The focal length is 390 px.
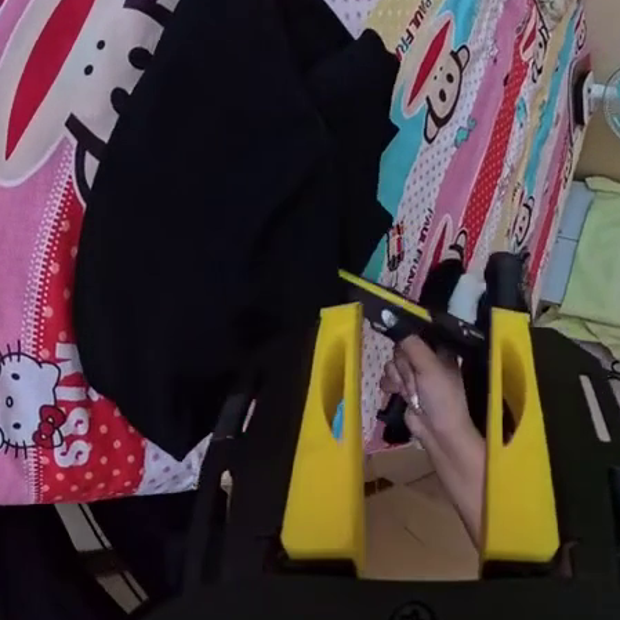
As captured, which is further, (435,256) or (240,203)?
(435,256)

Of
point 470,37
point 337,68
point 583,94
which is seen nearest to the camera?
point 337,68

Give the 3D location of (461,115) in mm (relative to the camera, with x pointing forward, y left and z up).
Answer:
(603, -250, 351)

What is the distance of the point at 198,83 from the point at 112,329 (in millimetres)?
184

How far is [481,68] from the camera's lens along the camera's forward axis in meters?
0.602

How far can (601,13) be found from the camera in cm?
88.4

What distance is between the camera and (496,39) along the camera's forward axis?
622 mm

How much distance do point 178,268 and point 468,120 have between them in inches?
23.14

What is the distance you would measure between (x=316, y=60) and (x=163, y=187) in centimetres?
18.9

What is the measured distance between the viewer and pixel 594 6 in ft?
2.884

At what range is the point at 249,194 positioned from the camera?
1.016 feet

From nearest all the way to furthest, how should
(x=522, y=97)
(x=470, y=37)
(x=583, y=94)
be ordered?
(x=470, y=37) < (x=522, y=97) < (x=583, y=94)

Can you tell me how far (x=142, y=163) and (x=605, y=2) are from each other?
1.582 meters

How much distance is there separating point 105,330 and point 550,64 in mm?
1226

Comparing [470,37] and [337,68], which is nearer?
[337,68]

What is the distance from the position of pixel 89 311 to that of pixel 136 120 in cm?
13.3

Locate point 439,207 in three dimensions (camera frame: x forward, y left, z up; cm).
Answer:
(64.2, -22.1, 18.2)

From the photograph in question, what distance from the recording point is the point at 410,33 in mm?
438

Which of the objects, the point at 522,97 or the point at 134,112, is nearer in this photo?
the point at 134,112

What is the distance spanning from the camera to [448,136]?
23.27 inches

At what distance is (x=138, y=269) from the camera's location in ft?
0.909

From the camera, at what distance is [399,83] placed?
45.9cm

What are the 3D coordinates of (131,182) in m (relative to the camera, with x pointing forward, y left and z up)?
(0.258, 0.128, 0.086)
